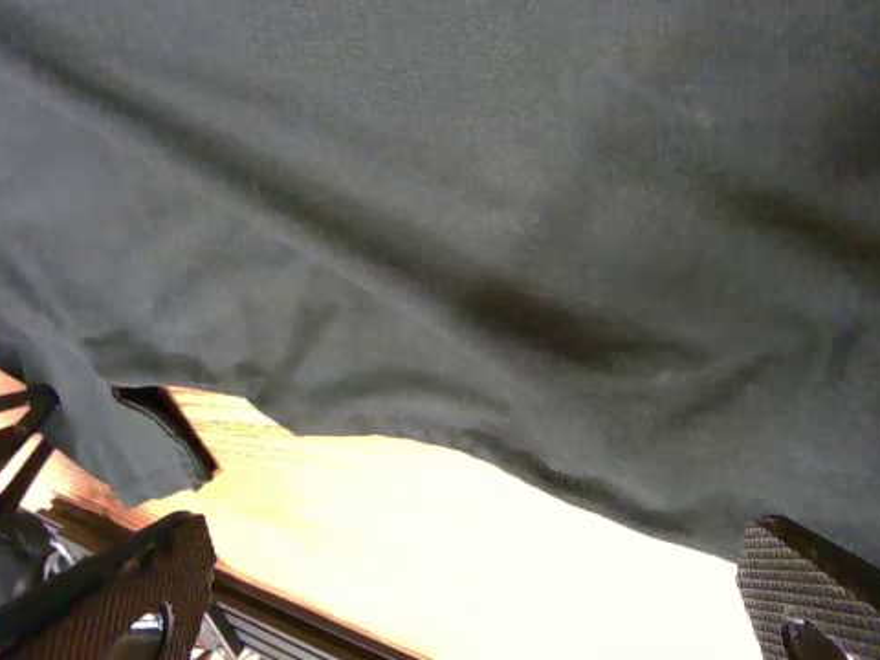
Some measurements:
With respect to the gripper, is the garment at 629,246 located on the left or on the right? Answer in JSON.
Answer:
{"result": "right"}
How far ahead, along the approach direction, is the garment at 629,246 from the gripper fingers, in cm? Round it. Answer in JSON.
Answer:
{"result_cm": 8}
